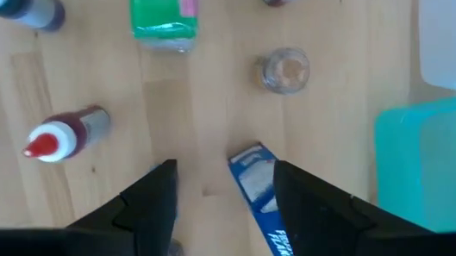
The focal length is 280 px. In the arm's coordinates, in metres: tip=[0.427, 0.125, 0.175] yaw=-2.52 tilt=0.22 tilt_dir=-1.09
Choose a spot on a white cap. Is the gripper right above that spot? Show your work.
White cap: pixel (54, 128)
Spot straight below the gripper: (207, 117)
Error right in the picture: about -0.110 m
Error up in the picture: about 0.004 m
Picture right, in the arm's axes = (cos(yaw), sin(yaw)) = (cos(-2.52), sin(-2.52)) = (-0.813, -0.582)
Picture up, in the arm's axes = (-sin(yaw), cos(yaw)) = (0.582, -0.813)
Move = error right * picture right + error up * picture up = -0.110 * (-0.813, -0.582) + 0.004 * (0.582, -0.813) = (0.092, 0.061) m
New position = tip + move = (0.427, 0.125) + (0.092, 0.061) = (0.519, 0.186) m
Distance to move = sqrt(0.092^2 + 0.061^2) = 0.110 m
Lined up (within 0.02 m)? 0.110 >= 0.02, so no
